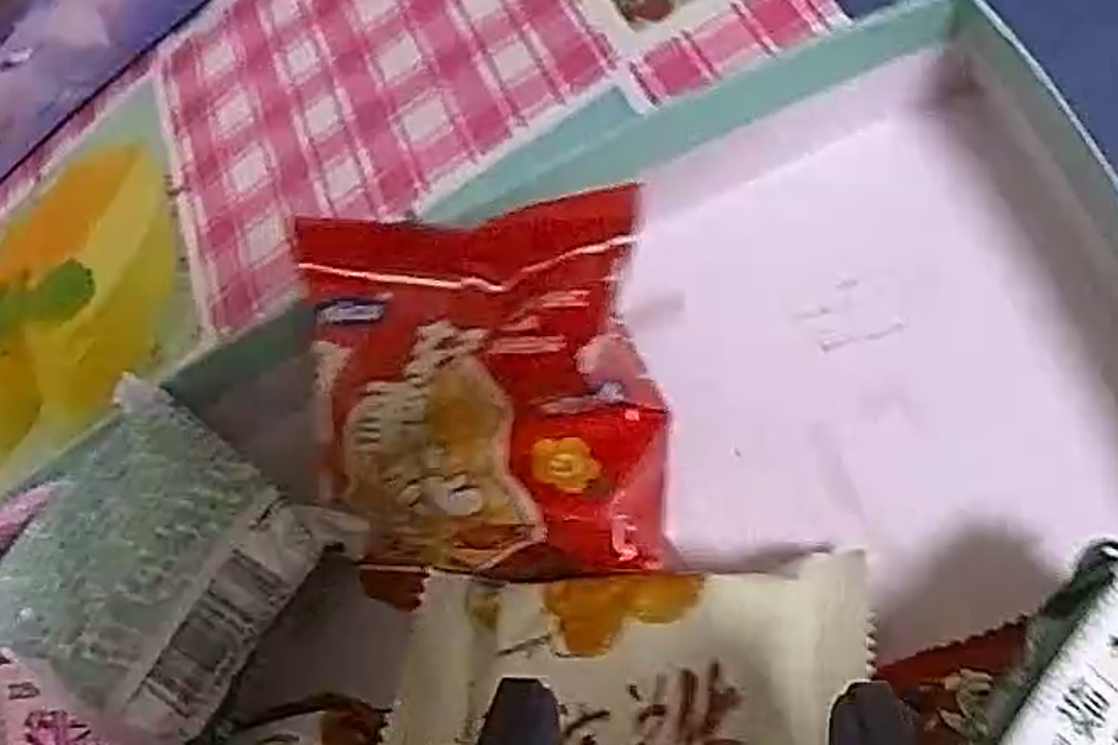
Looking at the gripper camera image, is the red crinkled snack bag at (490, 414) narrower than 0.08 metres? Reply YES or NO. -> YES.
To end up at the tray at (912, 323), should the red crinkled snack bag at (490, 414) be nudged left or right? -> Right.
